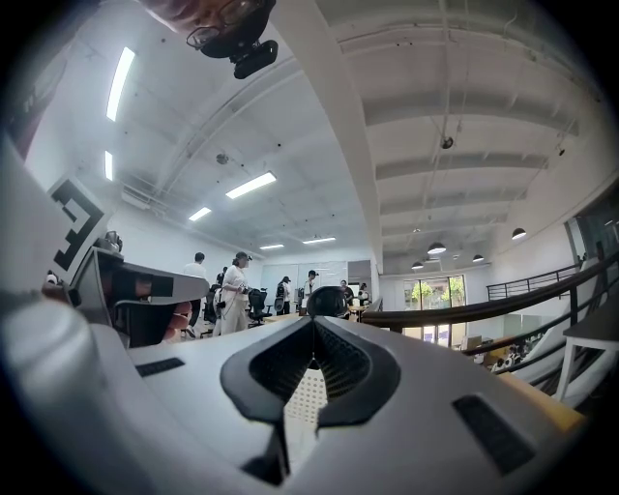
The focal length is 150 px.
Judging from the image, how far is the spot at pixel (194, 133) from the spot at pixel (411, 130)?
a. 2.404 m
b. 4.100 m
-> b. 4.100 m
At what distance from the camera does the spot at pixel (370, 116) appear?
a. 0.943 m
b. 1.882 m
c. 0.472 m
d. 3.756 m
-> b. 1.882 m
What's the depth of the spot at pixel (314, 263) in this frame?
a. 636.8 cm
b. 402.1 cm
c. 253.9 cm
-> a. 636.8 cm
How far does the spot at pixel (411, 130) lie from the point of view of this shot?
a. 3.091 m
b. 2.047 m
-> b. 2.047 m
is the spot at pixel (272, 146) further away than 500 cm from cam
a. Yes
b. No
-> b. No
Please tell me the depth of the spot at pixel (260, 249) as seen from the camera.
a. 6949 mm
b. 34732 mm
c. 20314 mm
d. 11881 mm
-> a. 6949 mm
